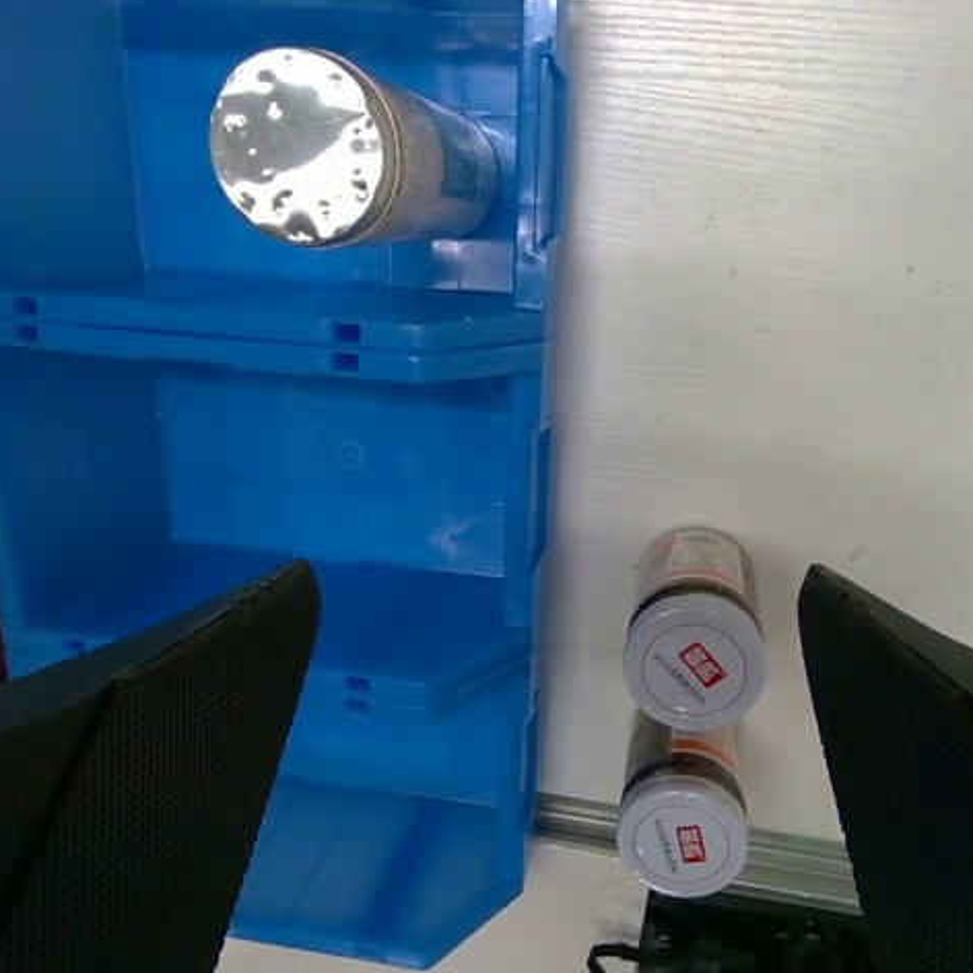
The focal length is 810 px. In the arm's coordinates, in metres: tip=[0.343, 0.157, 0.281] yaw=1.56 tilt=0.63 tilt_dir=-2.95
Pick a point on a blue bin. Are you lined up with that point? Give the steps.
Blue bin: at (203, 400)
Going straight down, the gripper lands at: (655, 379)
Error right in the image ~ -0.247 m
Error up in the image ~ -0.018 m
Image right, in the arm's axes = (cos(yaw), sin(yaw)) = (cos(1.56), sin(1.56)) = (0.011, 1.000)
Image up, in the arm's axes = (-sin(yaw), cos(yaw)) = (-1.000, 0.011)
Move = error right * image right + error up * image up = -0.247 * (0.011, 1.000) + (-0.018) * (-1.000, 0.011) = (0.015, -0.247) m
Target = tip + move = (0.343, 0.157) + (0.015, -0.247) = (0.358, -0.090) m
Length of the move = sqrt(0.015**2 + (-0.247)**2) = 0.247 m
Lined up (within 0.02 m)? 0.247 >= 0.02, so no
